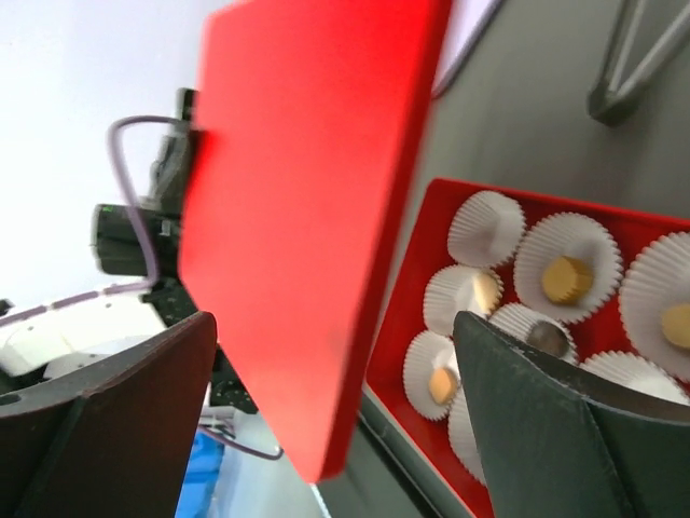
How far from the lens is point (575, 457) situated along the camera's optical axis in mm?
73

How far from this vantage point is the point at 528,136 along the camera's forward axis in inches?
14.01

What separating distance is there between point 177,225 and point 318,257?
0.304 m

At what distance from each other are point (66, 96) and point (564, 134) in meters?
0.778

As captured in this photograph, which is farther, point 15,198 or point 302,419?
point 15,198

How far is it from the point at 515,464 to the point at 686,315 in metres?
0.184

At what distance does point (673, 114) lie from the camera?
10.13 inches

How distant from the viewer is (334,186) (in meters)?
0.146

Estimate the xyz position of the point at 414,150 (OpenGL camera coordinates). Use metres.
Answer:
(0.020, 0.032, -0.121)

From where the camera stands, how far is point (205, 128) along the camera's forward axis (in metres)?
0.292

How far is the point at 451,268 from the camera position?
366 millimetres

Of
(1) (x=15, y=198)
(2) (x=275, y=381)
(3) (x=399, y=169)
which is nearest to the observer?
(3) (x=399, y=169)

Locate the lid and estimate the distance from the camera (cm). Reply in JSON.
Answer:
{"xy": [314, 194], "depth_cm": 15.7}

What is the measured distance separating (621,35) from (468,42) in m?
0.173

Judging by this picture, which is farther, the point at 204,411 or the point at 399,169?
the point at 204,411

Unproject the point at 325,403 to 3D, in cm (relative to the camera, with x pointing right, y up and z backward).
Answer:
(-0.7, -4.9, -14.9)

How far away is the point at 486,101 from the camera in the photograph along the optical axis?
411 millimetres

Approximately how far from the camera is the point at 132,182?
783mm
